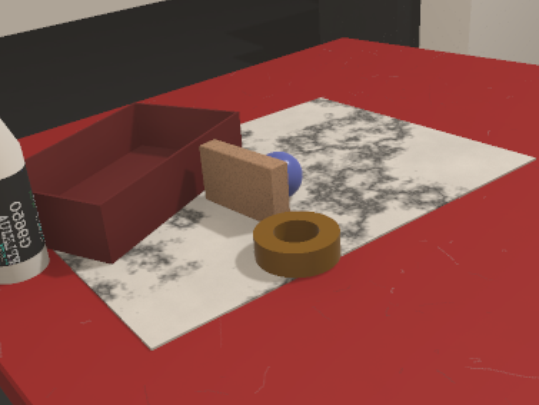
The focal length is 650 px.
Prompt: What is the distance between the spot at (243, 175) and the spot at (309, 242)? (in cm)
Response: 9.2 centimeters.

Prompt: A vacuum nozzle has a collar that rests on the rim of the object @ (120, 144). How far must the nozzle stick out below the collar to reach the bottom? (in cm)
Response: 4.6 centimeters.

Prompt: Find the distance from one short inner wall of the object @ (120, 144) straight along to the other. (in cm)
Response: 19.7 centimeters.

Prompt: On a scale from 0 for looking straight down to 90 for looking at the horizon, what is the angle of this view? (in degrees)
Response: 63 degrees.

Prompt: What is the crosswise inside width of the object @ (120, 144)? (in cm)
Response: 11.8 centimeters.

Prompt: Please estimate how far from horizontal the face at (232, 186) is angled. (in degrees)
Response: 90 degrees.

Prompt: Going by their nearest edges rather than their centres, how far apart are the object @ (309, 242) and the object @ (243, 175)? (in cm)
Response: 1.2 centimeters.

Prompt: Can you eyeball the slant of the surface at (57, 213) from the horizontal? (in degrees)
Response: 90 degrees.

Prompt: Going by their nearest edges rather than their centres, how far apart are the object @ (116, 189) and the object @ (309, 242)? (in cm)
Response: 9.0 centimeters.

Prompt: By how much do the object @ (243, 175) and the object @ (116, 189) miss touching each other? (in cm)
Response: 1.1 centimeters.

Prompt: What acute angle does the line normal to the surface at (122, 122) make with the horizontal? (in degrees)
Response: 0 degrees.

